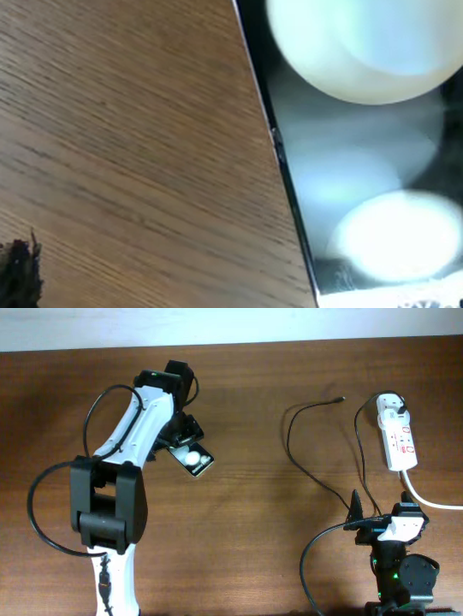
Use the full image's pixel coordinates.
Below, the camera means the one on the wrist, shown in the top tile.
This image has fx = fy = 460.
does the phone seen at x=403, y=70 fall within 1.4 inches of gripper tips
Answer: No.
